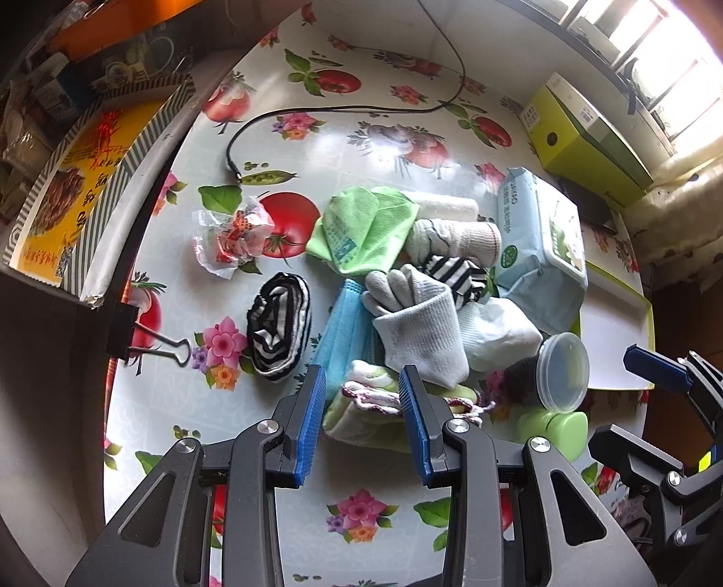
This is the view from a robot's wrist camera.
<question>Say the white sock at column 497, row 330 is blown rightward. Does it drift toward the edge or the middle of the image?</question>
<answer>the edge</answer>
<question>Suppose a sheet of paper hides the photo's left half. Would most of the white sock at column 497, row 330 be hidden?</question>
<answer>no</answer>
<question>If someone pokes the left side of the candy wrapper at column 231, row 239 from the camera's perspective, does it slide closer or farther with respect to the blue face mask at column 344, row 334?</question>
<answer>closer</answer>
<question>Rotate the picture 270 degrees clockwise. Does the candy wrapper at column 231, row 239 end up below or above the blue face mask at column 344, row 334?</question>
<answer>below</answer>
